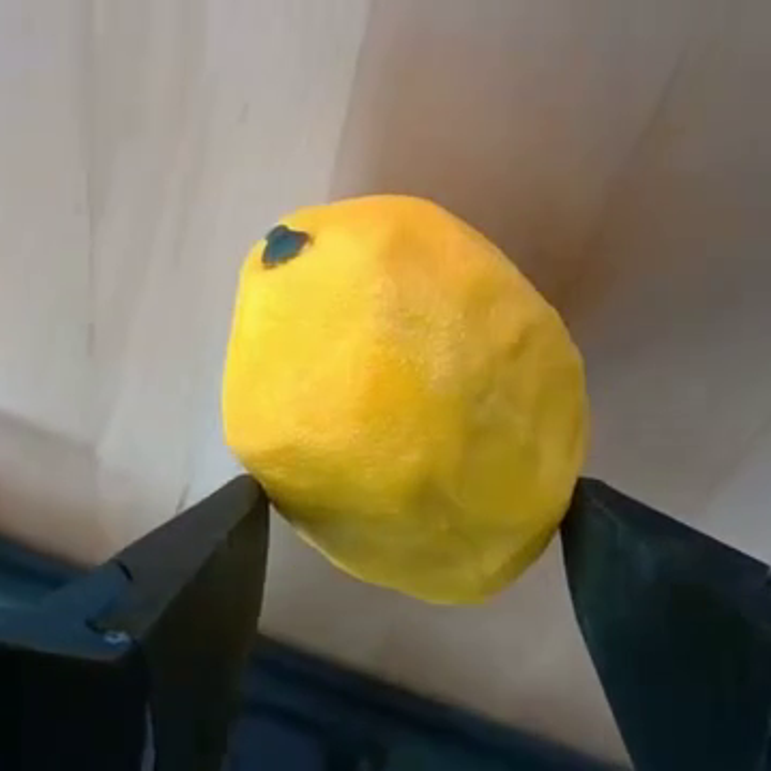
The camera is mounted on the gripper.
gripper cam: up or down to line up with the yellow lemon?
Answer:
Up.
